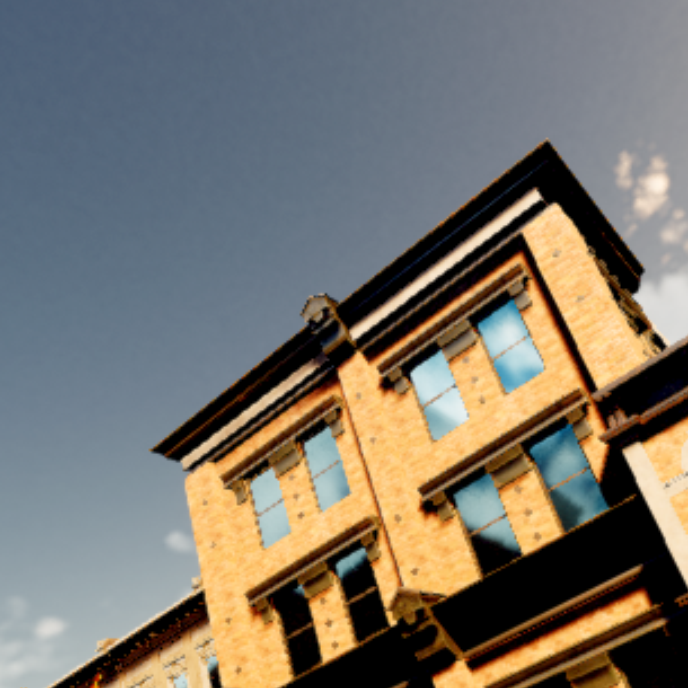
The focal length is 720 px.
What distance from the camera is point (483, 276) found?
14.9 metres

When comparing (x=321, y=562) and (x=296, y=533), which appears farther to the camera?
(x=296, y=533)

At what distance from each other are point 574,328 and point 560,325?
51 cm

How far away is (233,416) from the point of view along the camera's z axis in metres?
18.0

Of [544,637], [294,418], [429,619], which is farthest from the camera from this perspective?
[294,418]

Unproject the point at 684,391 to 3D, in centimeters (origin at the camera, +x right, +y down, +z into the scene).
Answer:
(513, 67, 1031)

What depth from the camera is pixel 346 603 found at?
14.3 metres

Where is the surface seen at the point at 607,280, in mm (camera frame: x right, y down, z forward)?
(5432, -1319, 14689)

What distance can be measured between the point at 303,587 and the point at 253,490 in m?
3.06

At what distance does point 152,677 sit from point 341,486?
13015 millimetres

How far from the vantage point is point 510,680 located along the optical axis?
1117cm

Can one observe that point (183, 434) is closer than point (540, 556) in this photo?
No

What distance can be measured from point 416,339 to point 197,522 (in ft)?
23.2

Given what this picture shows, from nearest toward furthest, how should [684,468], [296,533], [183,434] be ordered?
[684,468], [296,533], [183,434]

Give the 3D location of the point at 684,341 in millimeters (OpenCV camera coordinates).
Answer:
(5116, -79, 10395)

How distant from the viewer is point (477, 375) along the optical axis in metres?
14.1

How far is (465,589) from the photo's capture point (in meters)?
11.8

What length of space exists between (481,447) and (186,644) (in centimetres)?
1449

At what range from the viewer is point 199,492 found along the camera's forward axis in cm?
1798

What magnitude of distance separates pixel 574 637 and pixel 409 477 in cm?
475

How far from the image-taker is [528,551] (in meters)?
12.0

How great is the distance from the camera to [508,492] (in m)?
12.7
